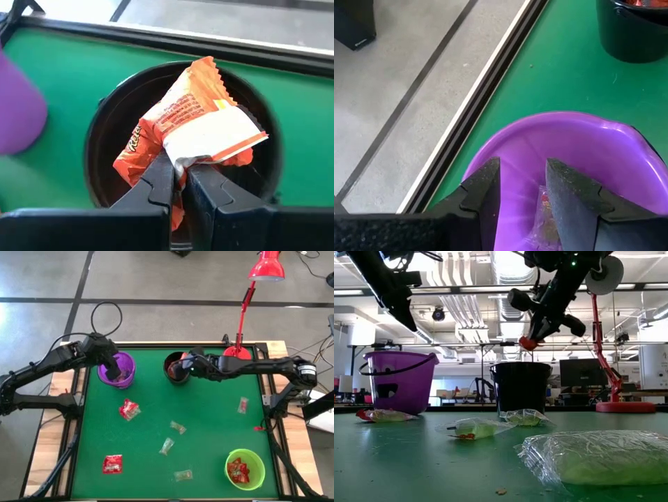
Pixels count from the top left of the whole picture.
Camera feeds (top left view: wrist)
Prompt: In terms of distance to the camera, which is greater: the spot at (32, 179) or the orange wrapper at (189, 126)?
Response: spot at (32, 179)

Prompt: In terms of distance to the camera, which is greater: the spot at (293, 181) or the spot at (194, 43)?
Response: spot at (194, 43)

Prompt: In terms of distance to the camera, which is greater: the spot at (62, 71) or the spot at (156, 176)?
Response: spot at (62, 71)

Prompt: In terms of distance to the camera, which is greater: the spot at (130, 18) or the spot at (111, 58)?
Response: spot at (130, 18)

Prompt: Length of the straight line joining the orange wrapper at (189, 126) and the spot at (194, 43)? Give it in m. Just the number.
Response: 0.261

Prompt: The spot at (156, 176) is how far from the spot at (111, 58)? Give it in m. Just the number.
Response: 0.334

